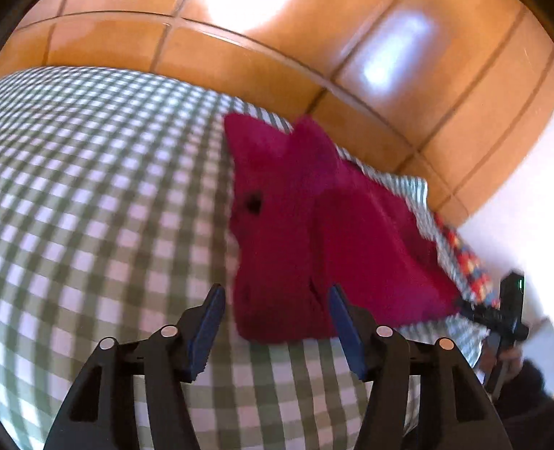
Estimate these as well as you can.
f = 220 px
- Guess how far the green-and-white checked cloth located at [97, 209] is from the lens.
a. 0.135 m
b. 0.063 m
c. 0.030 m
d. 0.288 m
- a.
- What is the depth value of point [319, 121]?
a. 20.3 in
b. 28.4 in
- a.
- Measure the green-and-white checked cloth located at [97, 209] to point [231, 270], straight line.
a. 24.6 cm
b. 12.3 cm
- b.
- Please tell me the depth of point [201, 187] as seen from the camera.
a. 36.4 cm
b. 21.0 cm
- b.
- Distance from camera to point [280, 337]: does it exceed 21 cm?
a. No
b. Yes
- a.
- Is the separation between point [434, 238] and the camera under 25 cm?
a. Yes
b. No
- b.
